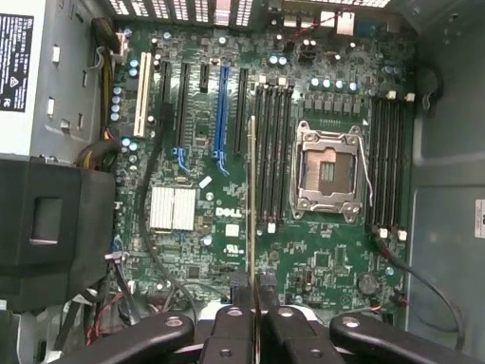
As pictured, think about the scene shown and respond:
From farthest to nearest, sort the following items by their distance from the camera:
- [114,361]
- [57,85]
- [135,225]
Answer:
[135,225] → [57,85] → [114,361]

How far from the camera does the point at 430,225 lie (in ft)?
1.213

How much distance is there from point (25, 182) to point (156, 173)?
0.160 m

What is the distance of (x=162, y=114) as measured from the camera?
36.6 cm

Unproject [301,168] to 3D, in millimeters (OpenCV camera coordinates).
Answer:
(61, -14, 393)

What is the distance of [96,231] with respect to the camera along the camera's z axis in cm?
31.0

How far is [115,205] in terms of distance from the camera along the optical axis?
376 millimetres

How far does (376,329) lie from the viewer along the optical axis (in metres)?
0.101

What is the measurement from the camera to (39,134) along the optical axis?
0.247m

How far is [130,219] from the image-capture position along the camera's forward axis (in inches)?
15.02

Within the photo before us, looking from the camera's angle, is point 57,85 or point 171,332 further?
point 57,85

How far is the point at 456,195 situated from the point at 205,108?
250 mm

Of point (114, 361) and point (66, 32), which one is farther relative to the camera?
point (66, 32)

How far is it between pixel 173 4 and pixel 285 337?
1.088 feet

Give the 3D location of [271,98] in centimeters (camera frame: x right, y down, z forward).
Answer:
(3.1, -8.8, 39.0)

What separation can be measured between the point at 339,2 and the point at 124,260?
1.095 feet

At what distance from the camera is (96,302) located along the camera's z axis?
359mm
